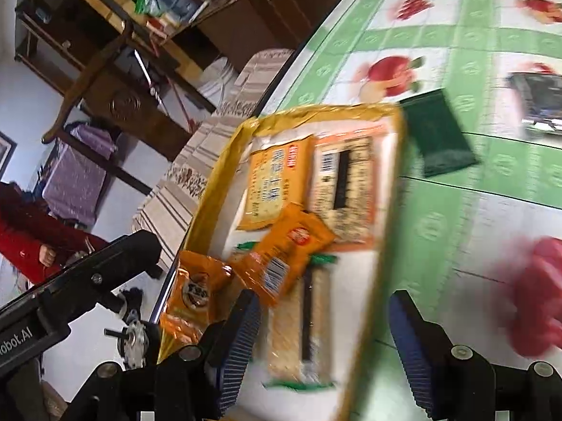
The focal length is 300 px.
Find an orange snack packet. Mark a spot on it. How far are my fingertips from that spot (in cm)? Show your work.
Where the fingertips would meet: at (324, 301), depth: about 12.9 cm
Orange snack packet: at (277, 261), depth: about 22.4 cm
Forward = object depth - fingertip depth = 22.4 - 12.9 = 9.5 cm
Right of the fingertips: about -3.5 cm
Down from the fingertips: about -0.5 cm
Distance = sqrt(forward^2 + right^2 + down^2) = sqrt(9.5^2 + (-3.5)^2 + (-0.5)^2) = 10.1 cm
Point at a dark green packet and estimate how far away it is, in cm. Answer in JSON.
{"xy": [432, 124], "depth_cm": 25.2}
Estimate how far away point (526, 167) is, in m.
0.199
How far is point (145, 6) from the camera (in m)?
1.166
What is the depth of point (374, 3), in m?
0.419
